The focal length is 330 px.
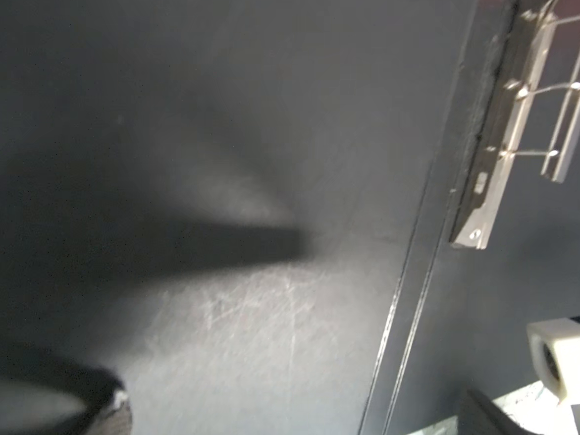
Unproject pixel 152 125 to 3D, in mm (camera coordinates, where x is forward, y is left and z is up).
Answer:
(79, 32, 20)

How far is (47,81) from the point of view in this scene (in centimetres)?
6.7

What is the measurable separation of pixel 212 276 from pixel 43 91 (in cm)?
5.6

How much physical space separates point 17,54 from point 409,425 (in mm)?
210

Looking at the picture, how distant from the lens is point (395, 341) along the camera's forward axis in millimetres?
147

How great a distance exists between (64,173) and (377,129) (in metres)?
0.09

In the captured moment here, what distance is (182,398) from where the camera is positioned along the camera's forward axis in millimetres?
103

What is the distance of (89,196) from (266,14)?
59 millimetres

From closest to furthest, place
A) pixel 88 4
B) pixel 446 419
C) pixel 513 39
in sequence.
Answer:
pixel 88 4 → pixel 513 39 → pixel 446 419

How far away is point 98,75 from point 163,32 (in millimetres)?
16

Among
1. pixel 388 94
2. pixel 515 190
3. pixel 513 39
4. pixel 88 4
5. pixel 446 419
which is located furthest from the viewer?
pixel 446 419

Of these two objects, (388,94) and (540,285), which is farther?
(540,285)

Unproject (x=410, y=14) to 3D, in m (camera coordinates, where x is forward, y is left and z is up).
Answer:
(0.102, -0.037, 0.058)

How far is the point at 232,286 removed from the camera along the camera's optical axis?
0.330 feet

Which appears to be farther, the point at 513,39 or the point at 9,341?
the point at 513,39

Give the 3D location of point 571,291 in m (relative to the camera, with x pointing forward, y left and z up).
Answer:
(0.235, -0.200, -0.049)

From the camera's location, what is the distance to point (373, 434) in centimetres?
16.1

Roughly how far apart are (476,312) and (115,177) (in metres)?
0.18

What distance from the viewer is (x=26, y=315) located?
3.02 inches

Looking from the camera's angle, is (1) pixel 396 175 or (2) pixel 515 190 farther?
(2) pixel 515 190

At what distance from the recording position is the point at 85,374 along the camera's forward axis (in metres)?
0.09

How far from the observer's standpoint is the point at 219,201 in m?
0.09

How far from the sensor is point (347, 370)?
0.451 ft
